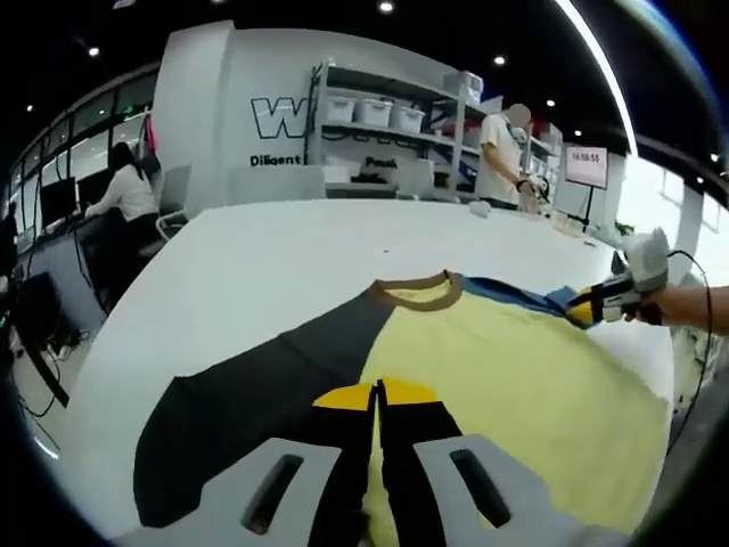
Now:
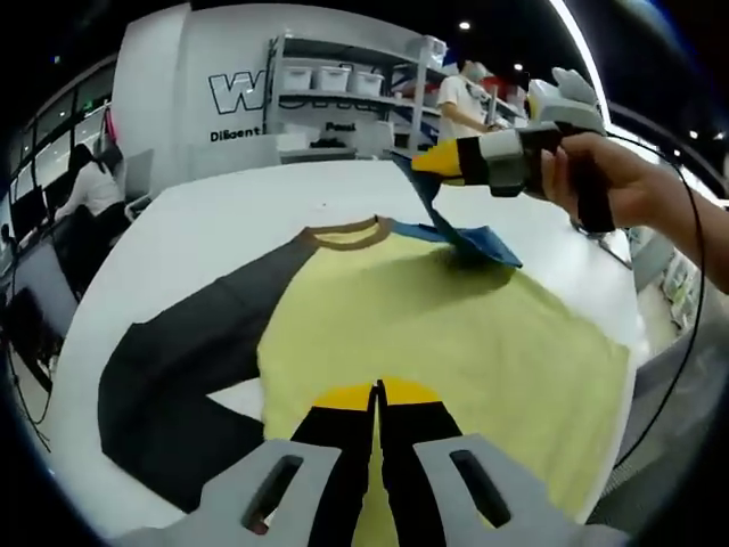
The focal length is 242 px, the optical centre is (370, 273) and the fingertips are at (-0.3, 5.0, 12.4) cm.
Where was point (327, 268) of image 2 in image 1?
[408, 331]
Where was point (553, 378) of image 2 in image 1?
[609, 436]
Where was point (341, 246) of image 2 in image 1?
[417, 306]
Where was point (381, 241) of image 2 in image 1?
[455, 301]
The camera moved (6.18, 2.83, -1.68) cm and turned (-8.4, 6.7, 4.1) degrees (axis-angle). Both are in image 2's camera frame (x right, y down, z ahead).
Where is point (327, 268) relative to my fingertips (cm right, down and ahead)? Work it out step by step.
Same point in image 1: (408, 331)
Lens distortion: small
Corrected for the turn = (408, 331) rotated by (8.4, -6.7, -4.1) degrees = (381, 292)
Disparity in x = 381 - 327 = 54 px
Pixels from centre = 381 - 370 = 11 px
Depth = (focal length × move right - pixels from centre × move ahead) / disparity = (242 × 6.18 - 11 × (-1.68)) / 54 = (1495.56 - (-18.48)) / 54 = 1514.04 / 54 = 28.0 cm
Right of the camera = (x - centre x) × depth / focal length = (327 - 370) × 28.0 / 242 = -5.0 cm
Down from the camera = (y - centre y) × depth / focal length = (268 - 273) × 28.0 / 242 = -0.6 cm
Offset = (right, down, depth) - fingertips = (-5.0, -0.6, 28.0) - (-0.3, 5.0, 12.4) = (-4.7, -5.6, 15.6) cm
If I closed now, would that point be between the fingertips? no
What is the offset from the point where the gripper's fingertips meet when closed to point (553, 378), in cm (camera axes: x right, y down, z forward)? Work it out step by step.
Same point in image 1: (609, 436)
Lens distortion: too large to triangulate
Estimated depth ≈ 15.5 cm
Right of the camera ≈ 16.4 cm
Down from the camera ≈ 9.4 cm
Offset = (right, down, depth) - fingertips = (16.4, 9.4, 15.5) - (-0.3, 5.0, 12.4) = (16.7, 4.4, 3.1) cm
If I closed now, would that point be between the fingertips? no
